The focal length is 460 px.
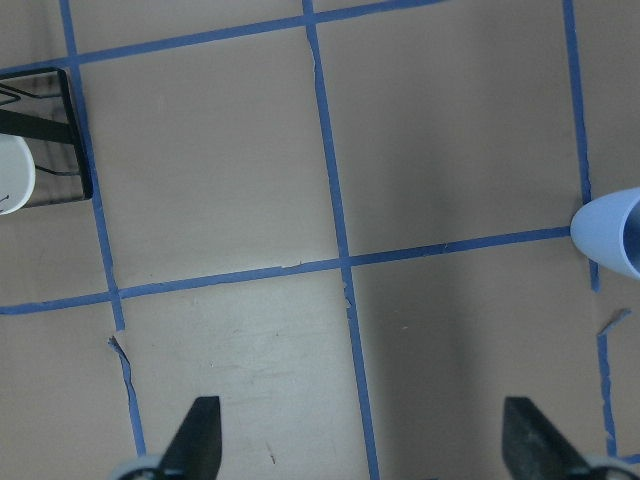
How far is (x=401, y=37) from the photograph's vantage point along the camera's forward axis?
0.439m

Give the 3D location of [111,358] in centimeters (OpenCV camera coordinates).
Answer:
(-21.8, 12.0, 47.8)

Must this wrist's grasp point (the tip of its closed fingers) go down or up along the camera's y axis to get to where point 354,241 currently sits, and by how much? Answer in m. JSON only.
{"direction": "up", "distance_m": 0.058}

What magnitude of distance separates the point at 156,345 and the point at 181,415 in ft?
0.255

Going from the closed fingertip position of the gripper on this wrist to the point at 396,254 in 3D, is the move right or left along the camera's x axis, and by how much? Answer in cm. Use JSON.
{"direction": "right", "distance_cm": 6.0}

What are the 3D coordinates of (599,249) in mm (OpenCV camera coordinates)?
(228, 6, 381)

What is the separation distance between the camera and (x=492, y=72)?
43.8 cm

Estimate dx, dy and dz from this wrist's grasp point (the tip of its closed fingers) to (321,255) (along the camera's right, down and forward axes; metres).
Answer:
(-0.014, -0.044, 0.299)

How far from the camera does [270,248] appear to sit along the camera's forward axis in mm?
461

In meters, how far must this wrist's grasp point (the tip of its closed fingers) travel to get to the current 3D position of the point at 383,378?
0.321

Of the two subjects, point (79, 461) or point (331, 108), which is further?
point (79, 461)

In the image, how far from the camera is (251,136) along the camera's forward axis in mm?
453

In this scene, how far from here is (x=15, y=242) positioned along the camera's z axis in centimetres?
47.2

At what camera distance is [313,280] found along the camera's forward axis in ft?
1.515

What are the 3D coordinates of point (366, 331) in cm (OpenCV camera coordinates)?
(4.4, 9.0, 46.4)

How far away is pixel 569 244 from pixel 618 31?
20.3cm

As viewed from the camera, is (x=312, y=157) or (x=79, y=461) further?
(x=79, y=461)

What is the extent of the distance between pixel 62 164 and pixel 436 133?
1.205ft

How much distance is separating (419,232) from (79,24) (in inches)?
15.32

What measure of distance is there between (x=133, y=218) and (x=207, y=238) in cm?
7.7

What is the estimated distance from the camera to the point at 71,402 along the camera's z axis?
0.484 m

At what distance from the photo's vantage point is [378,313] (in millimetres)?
462

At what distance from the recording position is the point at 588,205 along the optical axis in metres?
0.419

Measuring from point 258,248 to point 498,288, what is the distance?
0.785ft
